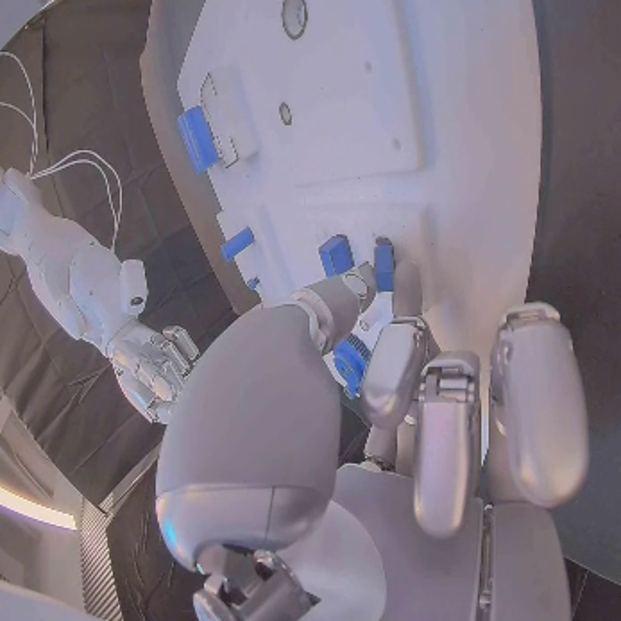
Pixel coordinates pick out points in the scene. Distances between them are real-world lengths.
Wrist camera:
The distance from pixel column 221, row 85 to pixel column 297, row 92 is 89 mm.
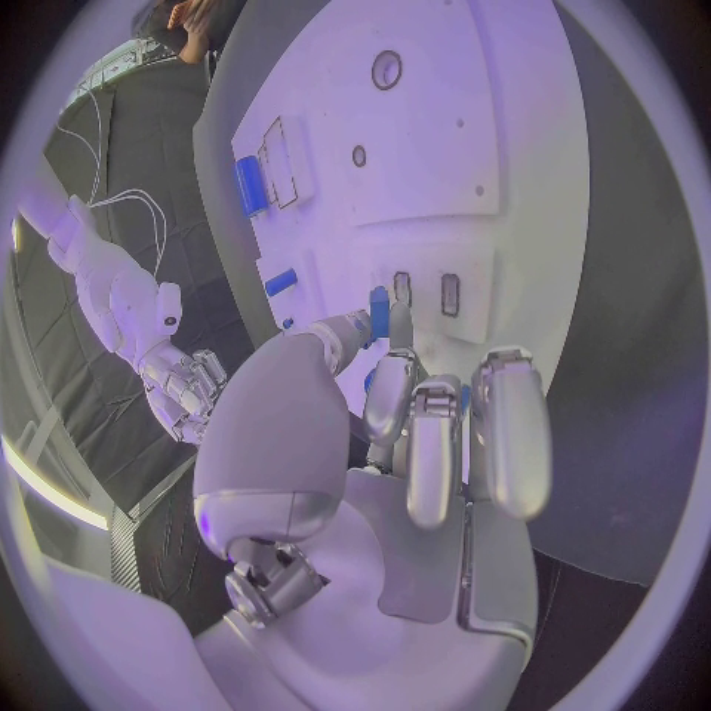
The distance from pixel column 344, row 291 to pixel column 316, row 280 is 44 mm.
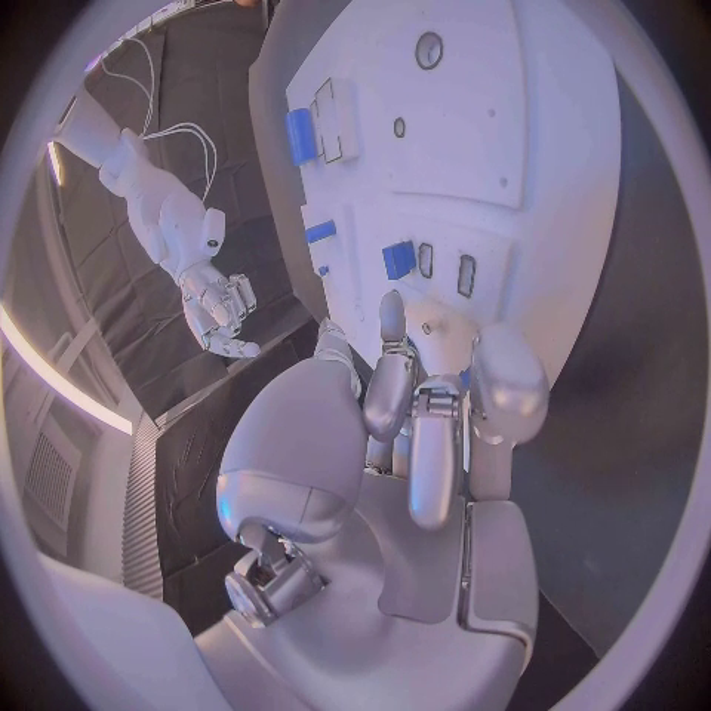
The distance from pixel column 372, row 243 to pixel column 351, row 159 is 79 mm.
